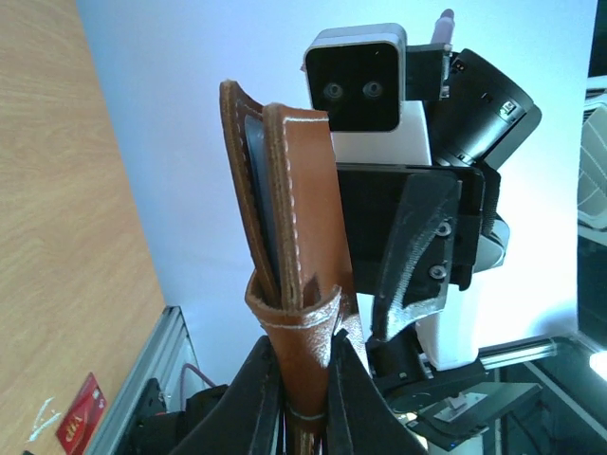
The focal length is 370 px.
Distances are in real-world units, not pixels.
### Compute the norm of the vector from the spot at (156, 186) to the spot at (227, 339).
375 millimeters

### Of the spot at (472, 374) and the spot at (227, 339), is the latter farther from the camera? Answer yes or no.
Yes

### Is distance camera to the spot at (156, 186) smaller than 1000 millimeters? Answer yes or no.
Yes

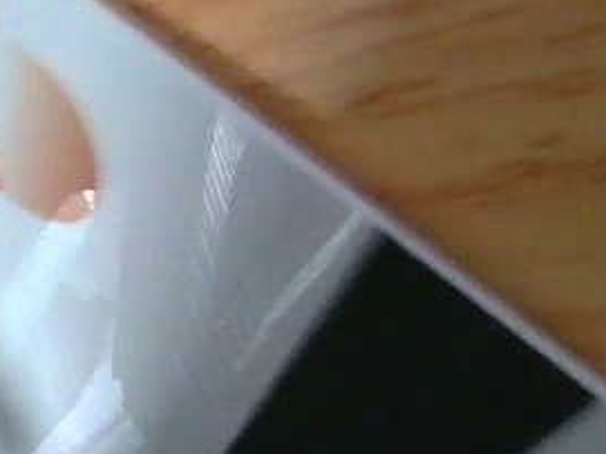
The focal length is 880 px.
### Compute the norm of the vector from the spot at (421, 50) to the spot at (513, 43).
4 millimeters

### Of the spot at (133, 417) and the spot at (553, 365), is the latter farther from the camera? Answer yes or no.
No

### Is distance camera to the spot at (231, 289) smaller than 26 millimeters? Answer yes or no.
No

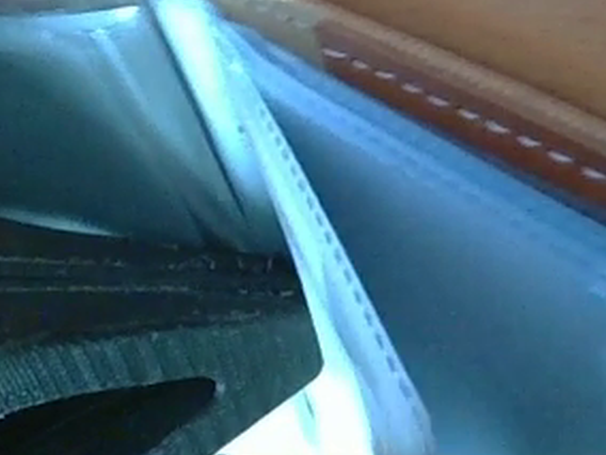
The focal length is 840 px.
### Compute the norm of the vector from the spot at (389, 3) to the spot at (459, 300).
28 millimeters

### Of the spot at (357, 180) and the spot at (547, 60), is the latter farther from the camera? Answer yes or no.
No

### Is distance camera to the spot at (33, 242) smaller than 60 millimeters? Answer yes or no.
No

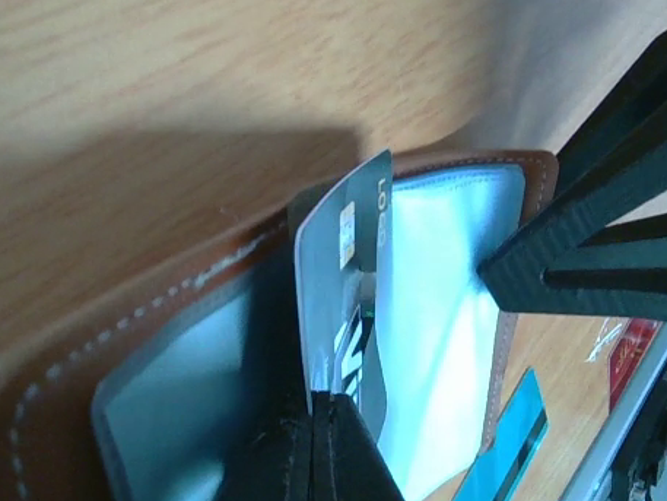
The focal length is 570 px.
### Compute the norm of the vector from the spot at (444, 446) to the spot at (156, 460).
99 millimeters

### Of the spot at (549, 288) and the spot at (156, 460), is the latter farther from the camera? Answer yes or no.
No

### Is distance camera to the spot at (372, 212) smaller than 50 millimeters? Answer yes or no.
No

